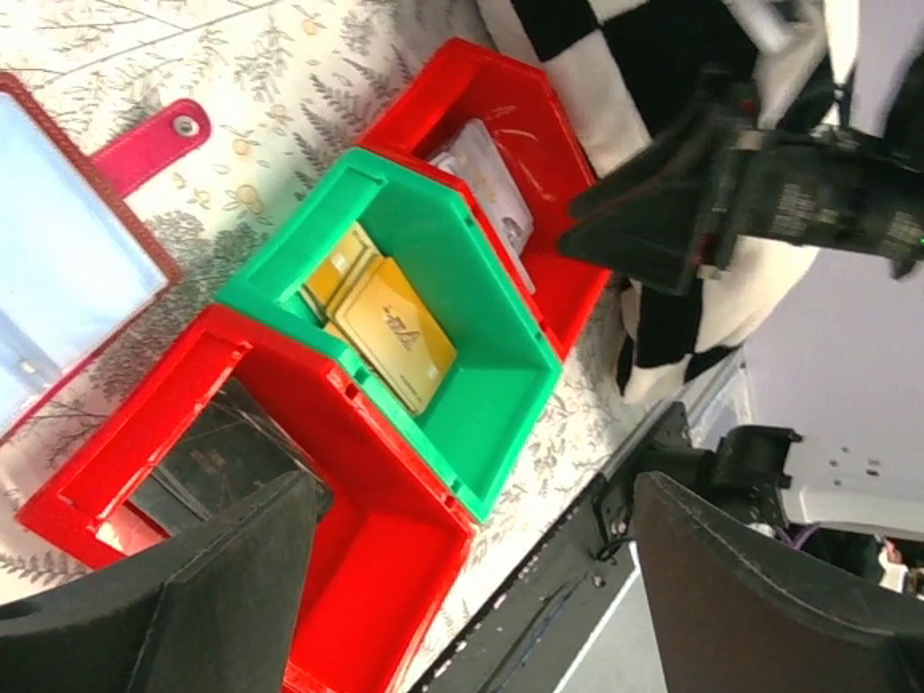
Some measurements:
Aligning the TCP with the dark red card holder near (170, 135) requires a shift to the left.
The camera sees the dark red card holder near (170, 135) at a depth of 32 cm.
